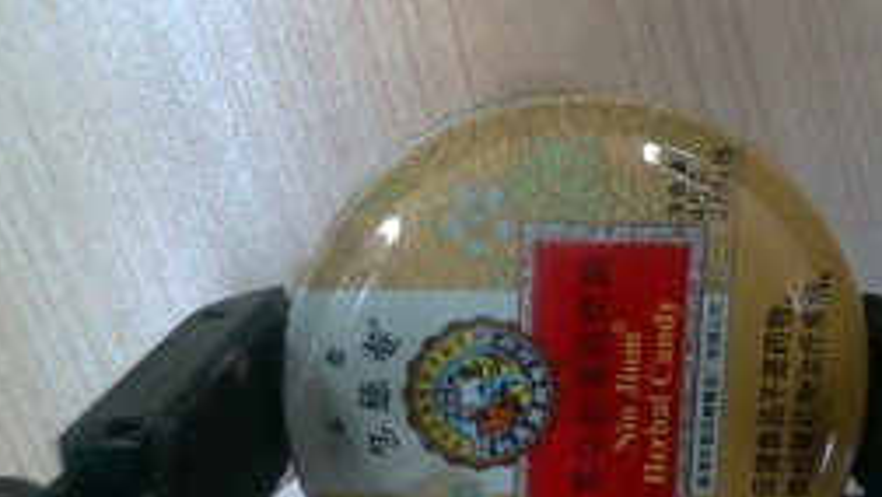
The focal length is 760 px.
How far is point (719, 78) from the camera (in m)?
0.11
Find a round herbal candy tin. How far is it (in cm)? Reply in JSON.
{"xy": [575, 365], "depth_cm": 7.6}
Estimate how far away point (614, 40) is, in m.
0.10
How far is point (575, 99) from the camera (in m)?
0.07
